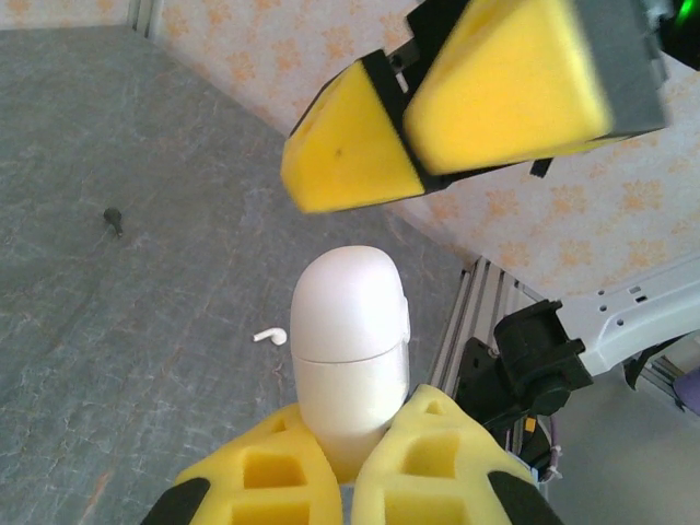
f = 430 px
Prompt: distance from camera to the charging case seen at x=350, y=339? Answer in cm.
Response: 7.2 centimeters

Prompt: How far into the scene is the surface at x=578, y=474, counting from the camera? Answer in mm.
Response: 496 millimeters

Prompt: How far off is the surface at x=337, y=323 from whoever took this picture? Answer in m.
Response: 0.072 meters

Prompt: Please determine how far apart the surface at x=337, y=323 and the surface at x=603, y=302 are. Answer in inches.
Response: 15.1 inches

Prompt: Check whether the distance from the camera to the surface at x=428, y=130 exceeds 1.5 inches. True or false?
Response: true

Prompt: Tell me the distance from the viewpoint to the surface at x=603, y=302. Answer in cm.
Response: 37.7 centimeters

